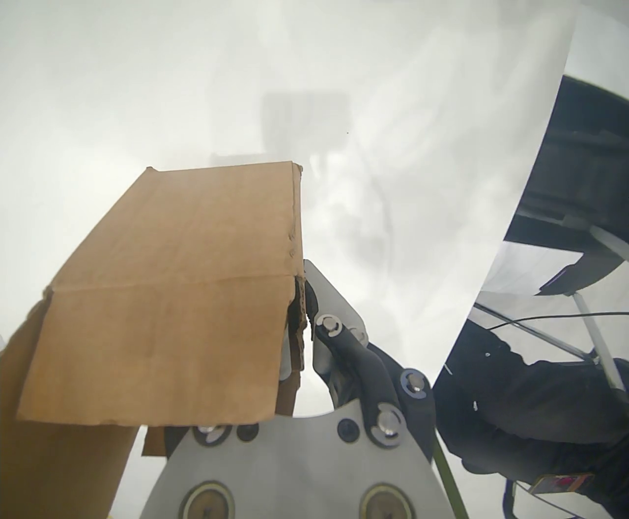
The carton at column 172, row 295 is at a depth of 66 mm.
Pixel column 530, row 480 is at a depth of 479 mm.
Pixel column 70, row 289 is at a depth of 66 mm.
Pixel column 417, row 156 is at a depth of 196 mm.
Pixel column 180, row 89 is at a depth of 173 mm.
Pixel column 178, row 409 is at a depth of 52 mm.
